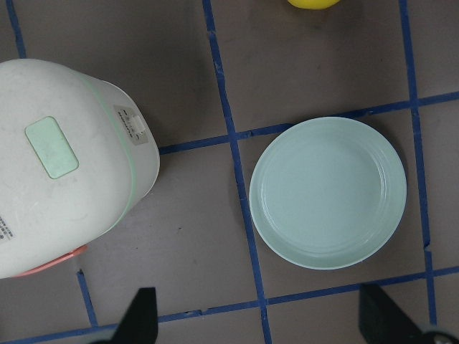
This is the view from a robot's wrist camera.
[INFO] the green plate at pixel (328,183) lateral offset from the jaws: right 117 mm
[INFO] the green plate offset from the jaw tips along pointing direction: 283 mm
